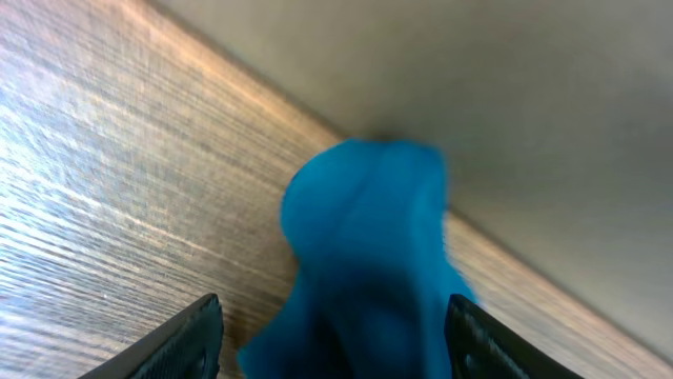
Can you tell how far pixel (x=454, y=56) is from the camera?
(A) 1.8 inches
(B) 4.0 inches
B
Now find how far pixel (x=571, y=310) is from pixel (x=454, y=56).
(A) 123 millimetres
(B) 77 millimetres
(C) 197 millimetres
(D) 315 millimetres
C
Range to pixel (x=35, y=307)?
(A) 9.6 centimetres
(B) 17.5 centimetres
A
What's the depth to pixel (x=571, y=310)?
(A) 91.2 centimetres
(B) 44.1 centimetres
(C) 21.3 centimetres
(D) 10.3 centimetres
C
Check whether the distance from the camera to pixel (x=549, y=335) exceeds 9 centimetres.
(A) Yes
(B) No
A
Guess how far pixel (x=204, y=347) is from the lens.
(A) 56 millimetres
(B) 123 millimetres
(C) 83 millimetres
C
